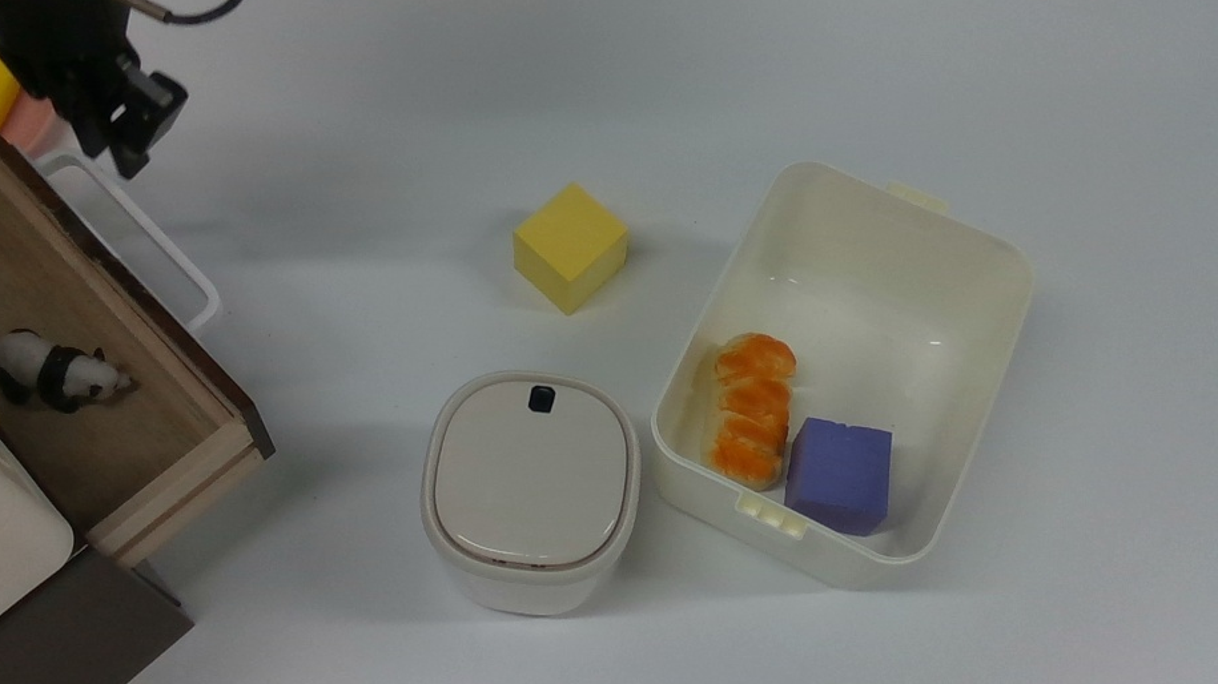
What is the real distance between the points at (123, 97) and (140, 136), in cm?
2.8
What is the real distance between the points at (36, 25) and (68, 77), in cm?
5.8
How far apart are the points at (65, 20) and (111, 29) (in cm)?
2.9
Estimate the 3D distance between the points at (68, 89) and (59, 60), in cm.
7.9
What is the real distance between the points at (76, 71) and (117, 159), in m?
0.09
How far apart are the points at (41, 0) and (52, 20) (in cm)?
1.3
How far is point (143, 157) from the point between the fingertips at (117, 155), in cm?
2.5
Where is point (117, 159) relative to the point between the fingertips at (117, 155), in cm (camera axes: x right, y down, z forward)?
1.0, 0.6, -2.5
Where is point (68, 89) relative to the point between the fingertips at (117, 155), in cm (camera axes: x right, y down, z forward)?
-0.7, -3.1, -5.6
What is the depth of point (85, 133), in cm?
73.3
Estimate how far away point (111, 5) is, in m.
0.62
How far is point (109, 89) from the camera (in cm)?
66.1
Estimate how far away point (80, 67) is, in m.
0.65
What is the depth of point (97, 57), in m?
0.64
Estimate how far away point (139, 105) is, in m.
0.66
